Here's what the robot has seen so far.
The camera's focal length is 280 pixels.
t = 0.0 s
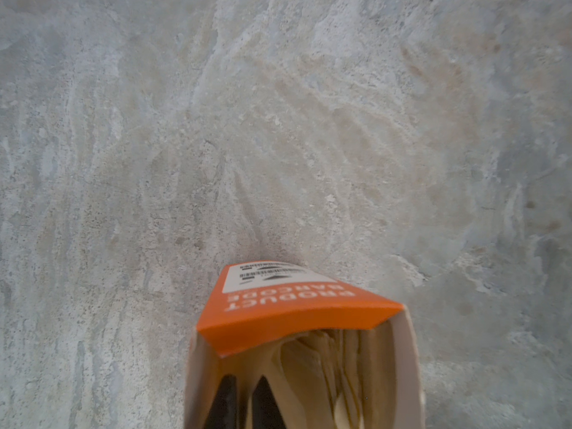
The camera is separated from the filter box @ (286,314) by 7.2 centimetres.
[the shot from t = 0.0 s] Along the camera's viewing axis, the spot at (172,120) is 19.0 centimetres out.
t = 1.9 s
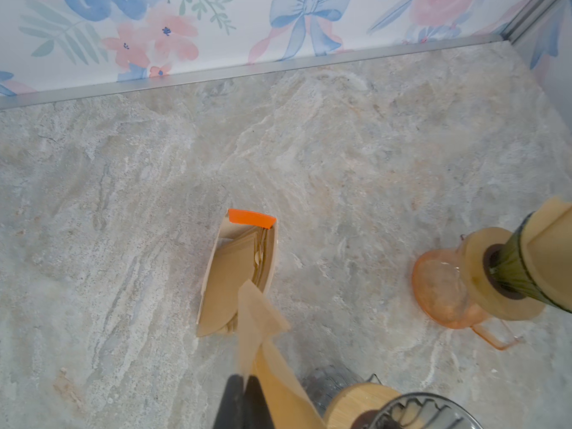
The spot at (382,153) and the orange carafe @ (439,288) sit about 22.6 centimetres from each other.
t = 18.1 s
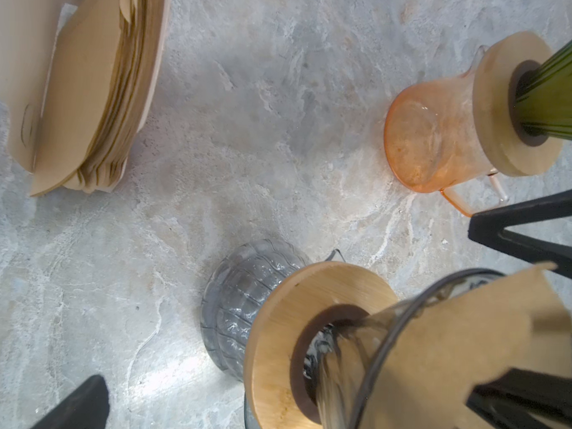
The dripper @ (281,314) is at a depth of 13.8 centimetres.
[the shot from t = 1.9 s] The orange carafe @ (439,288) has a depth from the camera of 39.4 centimetres.
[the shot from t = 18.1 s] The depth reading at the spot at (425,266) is 34.6 centimetres.
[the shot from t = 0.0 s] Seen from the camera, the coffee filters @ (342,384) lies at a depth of 9.0 centimetres.
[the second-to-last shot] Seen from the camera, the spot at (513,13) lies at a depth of 70.0 centimetres.
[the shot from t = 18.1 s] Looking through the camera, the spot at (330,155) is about 28.7 centimetres away.
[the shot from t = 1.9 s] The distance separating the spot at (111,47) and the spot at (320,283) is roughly 46.7 centimetres.
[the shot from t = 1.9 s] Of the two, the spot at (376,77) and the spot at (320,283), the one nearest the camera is the spot at (320,283).
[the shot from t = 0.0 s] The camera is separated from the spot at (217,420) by 6.8 centimetres.
